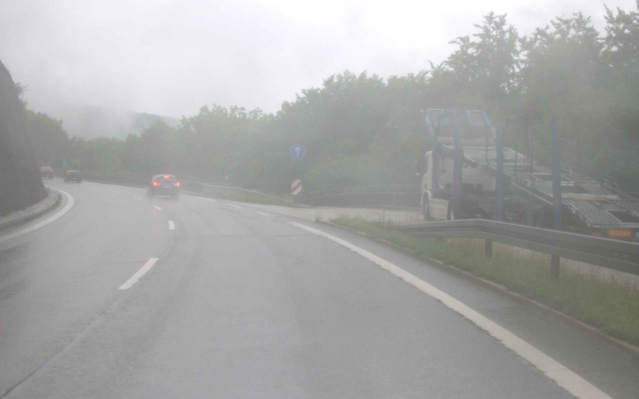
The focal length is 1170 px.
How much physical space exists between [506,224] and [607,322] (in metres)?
23.4

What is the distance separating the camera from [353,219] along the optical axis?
34600 millimetres

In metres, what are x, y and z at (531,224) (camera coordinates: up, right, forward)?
(-0.68, 5.75, 31.73)

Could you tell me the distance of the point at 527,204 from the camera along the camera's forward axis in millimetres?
38200

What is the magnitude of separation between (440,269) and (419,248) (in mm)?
3566

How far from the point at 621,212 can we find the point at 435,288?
1166 centimetres

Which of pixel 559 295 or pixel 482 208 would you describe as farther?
pixel 482 208

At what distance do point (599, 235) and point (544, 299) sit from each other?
14.0 metres

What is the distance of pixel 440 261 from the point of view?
20065 millimetres

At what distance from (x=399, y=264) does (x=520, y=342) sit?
943cm

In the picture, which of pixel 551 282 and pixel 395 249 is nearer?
pixel 551 282

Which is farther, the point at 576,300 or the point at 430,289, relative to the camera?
the point at 430,289

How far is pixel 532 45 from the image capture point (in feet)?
248

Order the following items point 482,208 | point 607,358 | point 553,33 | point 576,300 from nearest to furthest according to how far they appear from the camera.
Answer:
point 607,358
point 576,300
point 482,208
point 553,33

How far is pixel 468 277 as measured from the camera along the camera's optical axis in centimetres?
1737

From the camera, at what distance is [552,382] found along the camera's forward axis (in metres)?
8.69

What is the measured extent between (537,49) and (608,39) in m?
8.55

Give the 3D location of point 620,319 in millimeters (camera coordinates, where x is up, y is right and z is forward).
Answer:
(-1102, 2769, 10801)

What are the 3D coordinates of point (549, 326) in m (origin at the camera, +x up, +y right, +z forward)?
(-1.29, 2.37, 12.05)

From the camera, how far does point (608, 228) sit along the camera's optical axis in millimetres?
26391

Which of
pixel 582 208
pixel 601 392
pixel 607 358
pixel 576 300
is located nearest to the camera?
pixel 601 392

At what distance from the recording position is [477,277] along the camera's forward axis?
16.9 m

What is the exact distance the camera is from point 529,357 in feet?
32.8
